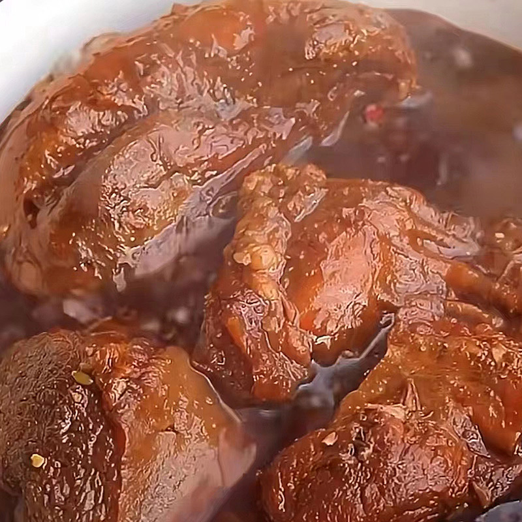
Where along the depth axis is the braised beef chunk at (318, 273), counting from the camera, in millimeters? That's 357mm.
Please tell me the depth of the surface at (498, 102) as seen from the camera. [millimeters] About 411mm from the camera.
Roughly how far is the surface at (190, 125) from the braised beef chunk at (318, 273) in the actual scene, in millimeters? Best guess: 55mm.
What's the 3D distance the surface at (498, 102) to the surface at (412, 94), in millimeters? Estimated: 25mm.
Report the depth value at the surface at (320, 119). [millimeters] Maybe 398mm.
Depth of the surface at (190, 125) from the viewer, in millimeters? Depth: 377mm.
